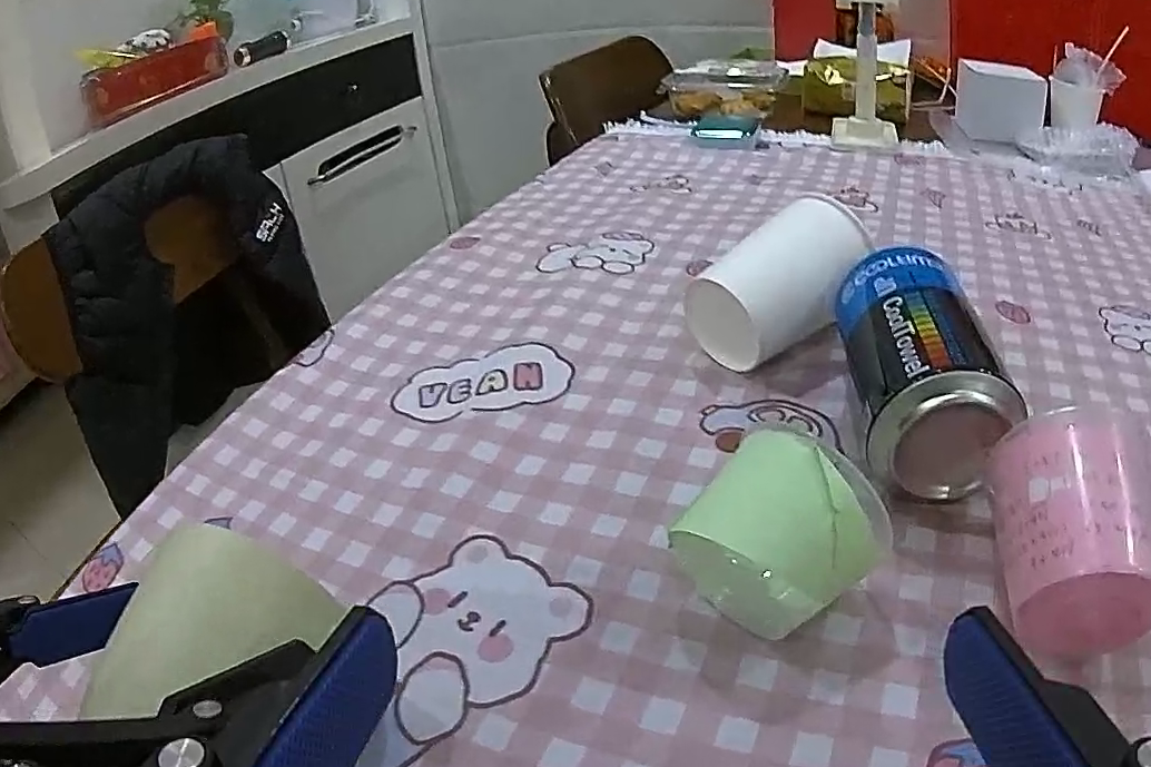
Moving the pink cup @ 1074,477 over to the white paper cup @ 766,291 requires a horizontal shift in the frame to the left.
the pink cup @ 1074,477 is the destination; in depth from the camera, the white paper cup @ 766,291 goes closer
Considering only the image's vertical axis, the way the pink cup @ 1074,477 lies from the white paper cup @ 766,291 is down.
